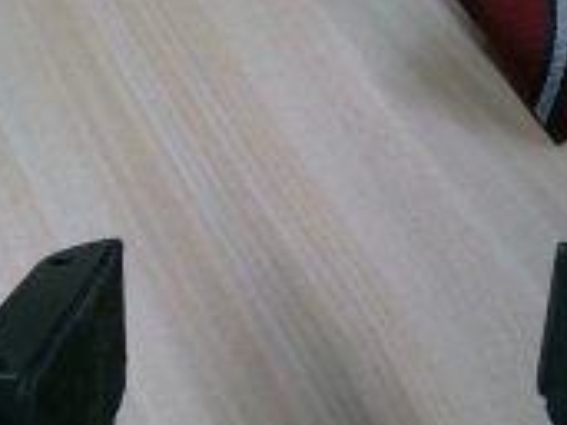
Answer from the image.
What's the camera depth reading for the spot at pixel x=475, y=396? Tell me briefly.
The spot at pixel x=475, y=396 sits about 14.8 centimetres away.

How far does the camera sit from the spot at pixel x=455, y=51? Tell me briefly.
Looks like 17.7 centimetres.

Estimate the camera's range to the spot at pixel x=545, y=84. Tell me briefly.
I'd estimate 15.9 centimetres.

